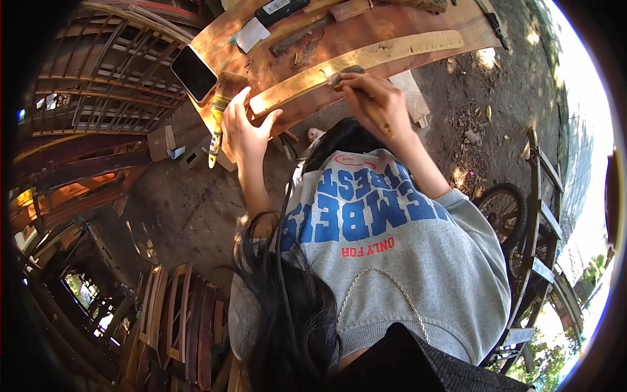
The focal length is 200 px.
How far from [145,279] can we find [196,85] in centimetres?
352.1

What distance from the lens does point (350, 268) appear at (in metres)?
0.198

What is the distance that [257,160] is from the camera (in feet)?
1.075

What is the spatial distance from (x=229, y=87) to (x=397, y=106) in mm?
315

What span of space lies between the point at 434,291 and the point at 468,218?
0.181 meters

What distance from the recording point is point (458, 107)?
1005 mm

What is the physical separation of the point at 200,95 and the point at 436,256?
1.655 feet

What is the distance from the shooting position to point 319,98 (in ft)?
1.151

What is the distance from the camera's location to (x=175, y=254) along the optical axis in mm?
1930

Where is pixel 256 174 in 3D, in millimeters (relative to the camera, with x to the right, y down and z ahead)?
(-105, -42, 335)

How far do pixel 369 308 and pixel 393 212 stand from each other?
0.352 feet

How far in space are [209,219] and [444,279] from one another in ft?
5.748

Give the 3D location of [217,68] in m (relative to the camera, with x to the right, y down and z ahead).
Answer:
(-0.211, -0.280, 0.321)

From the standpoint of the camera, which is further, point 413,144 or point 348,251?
point 413,144

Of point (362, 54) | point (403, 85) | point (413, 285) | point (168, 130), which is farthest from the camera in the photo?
point (168, 130)

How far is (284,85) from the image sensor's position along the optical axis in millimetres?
297

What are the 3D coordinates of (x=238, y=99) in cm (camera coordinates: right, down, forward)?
(-13.0, -16.7, 28.6)

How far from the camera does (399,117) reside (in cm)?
24.0

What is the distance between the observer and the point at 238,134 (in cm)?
29.6

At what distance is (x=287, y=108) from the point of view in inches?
14.31

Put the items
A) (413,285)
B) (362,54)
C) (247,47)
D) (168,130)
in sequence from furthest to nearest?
(168,130) → (247,47) → (362,54) → (413,285)

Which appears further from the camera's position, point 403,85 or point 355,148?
point 403,85
